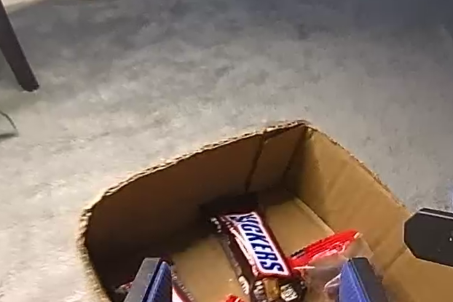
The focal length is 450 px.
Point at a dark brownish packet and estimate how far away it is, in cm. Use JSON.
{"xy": [274, 288], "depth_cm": 24.6}
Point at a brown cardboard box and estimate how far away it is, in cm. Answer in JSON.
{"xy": [314, 190], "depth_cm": 31.0}
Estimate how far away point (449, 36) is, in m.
0.653
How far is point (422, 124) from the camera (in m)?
0.451
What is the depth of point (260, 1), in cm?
55.7
